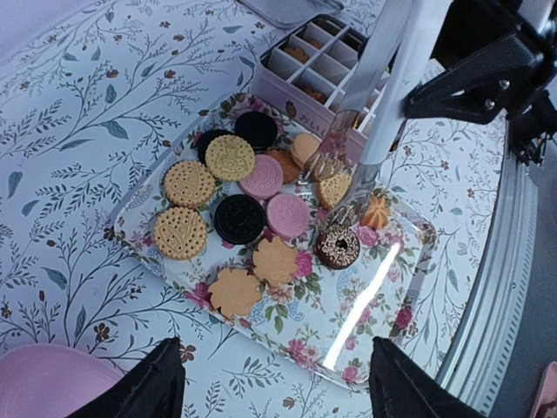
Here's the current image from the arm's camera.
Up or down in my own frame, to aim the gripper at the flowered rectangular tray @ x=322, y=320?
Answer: Down
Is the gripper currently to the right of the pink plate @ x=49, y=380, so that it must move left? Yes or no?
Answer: Yes
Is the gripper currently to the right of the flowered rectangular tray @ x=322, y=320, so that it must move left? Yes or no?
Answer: No
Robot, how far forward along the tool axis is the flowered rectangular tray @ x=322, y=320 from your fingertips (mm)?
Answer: 130 millimetres
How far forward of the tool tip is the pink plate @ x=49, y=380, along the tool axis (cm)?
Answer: 2.8 centimetres
